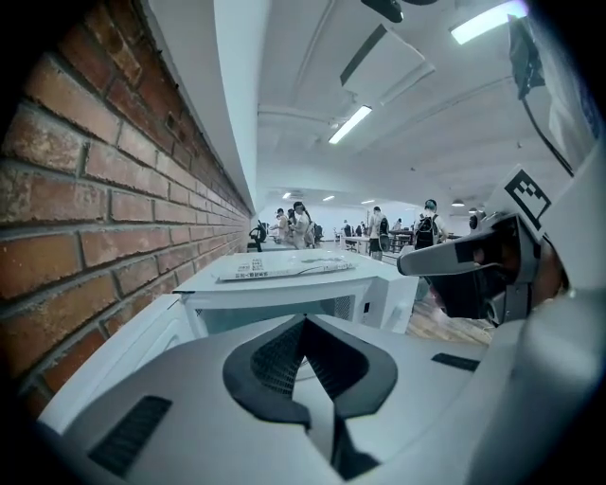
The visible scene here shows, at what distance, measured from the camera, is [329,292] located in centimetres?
23.4

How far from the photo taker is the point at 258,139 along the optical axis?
8.564 ft

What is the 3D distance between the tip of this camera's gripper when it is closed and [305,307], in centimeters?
42.6

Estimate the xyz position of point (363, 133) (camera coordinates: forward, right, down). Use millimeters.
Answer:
(2504, 1304, -2380)

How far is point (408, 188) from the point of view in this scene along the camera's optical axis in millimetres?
3610

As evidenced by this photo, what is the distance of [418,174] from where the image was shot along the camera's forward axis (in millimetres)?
3527

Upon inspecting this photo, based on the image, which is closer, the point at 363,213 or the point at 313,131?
the point at 313,131

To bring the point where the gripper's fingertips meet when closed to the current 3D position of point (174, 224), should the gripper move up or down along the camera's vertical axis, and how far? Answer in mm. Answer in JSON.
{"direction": "up", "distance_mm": 107}

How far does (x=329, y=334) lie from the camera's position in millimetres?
75

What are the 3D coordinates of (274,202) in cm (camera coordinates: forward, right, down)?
(382.3, -78.3, -113.6)

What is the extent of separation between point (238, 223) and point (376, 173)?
379.1 centimetres

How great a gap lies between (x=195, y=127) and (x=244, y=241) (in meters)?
1.689

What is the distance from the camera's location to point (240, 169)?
0.726m

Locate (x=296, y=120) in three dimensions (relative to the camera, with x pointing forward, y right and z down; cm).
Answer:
(205.1, -9.9, -214.3)

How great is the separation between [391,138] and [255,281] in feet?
13.160

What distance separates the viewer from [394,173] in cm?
349.9

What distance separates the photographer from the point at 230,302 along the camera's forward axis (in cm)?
19.6

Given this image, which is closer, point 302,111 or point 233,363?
point 233,363

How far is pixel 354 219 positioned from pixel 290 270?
4523mm

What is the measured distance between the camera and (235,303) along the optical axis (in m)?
0.198

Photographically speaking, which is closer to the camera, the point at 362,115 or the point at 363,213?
the point at 362,115

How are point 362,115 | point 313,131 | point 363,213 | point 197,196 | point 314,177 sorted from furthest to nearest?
1. point 363,213
2. point 314,177
3. point 313,131
4. point 362,115
5. point 197,196

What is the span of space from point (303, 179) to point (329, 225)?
5.448 ft

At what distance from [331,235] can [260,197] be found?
2.383 meters

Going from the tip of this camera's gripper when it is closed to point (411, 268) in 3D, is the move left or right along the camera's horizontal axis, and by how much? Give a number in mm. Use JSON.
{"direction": "right", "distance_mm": 103}

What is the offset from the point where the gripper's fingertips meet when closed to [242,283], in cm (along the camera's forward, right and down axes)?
(10.1, -10.2, 1.0)

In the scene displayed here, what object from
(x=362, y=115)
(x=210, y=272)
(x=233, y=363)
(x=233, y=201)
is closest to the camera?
(x=233, y=363)
